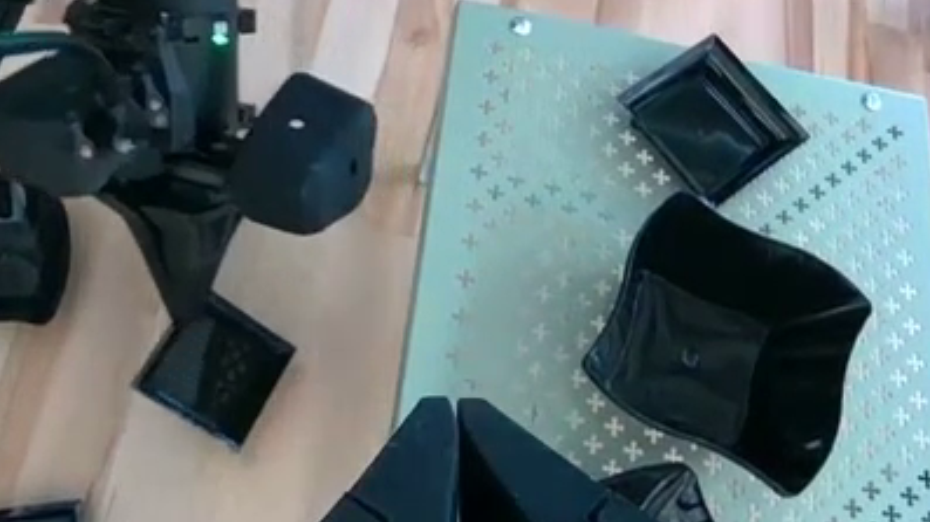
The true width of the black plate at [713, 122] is 0.053 m.
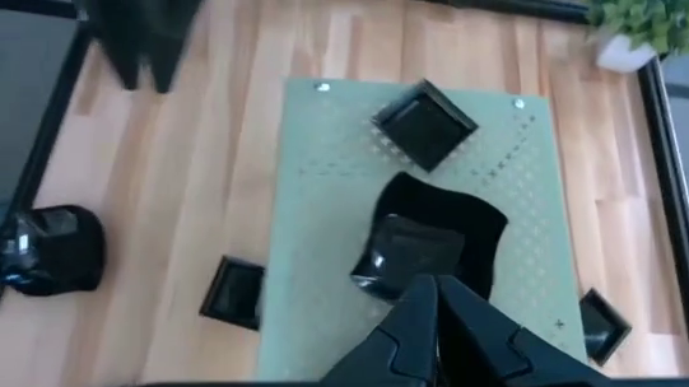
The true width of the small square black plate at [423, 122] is 0.059 m.
